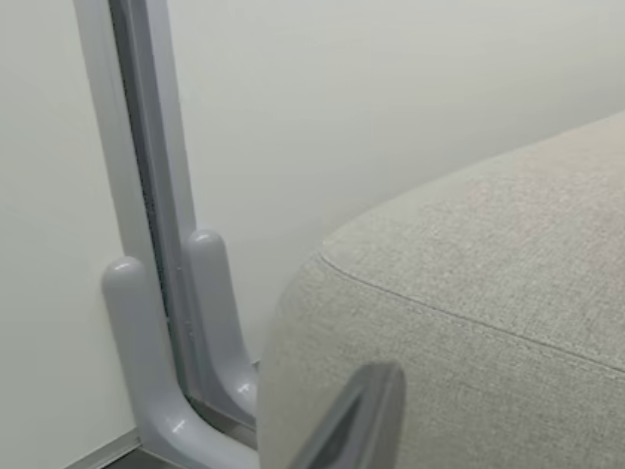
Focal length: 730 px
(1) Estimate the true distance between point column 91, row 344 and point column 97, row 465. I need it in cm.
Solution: 11.6 cm
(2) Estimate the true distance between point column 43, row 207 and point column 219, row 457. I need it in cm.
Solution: 25.2 cm
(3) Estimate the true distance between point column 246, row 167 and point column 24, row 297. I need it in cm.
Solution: 22.4 cm
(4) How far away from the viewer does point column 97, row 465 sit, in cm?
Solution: 71.3 cm
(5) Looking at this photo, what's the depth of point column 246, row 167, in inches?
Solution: 29.8 in
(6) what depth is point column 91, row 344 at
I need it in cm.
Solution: 68.4 cm
